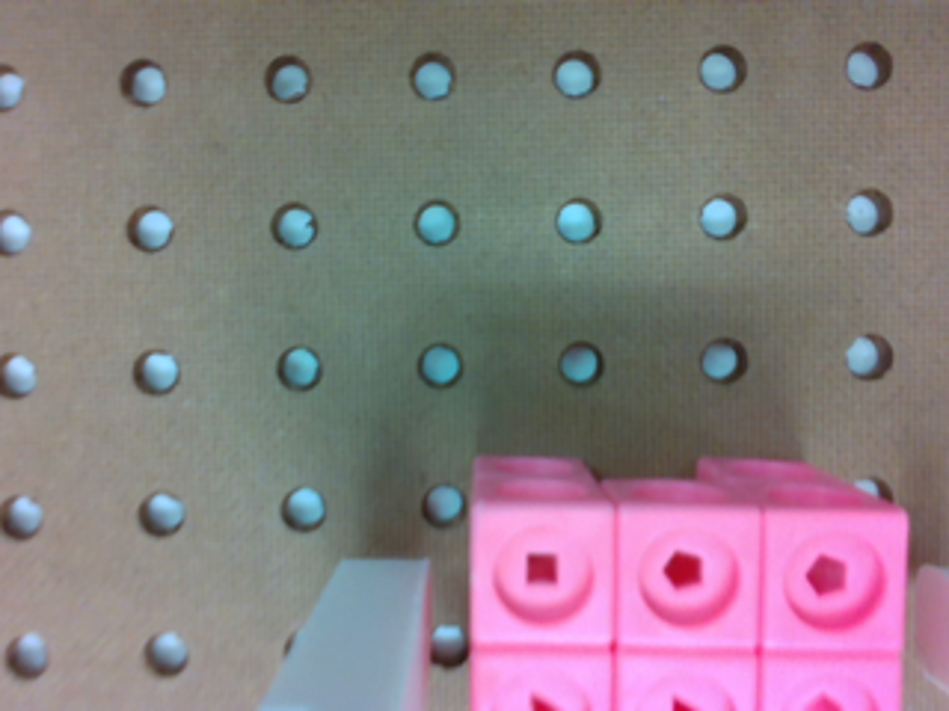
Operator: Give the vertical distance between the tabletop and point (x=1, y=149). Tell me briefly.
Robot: Its height is 0.000m.
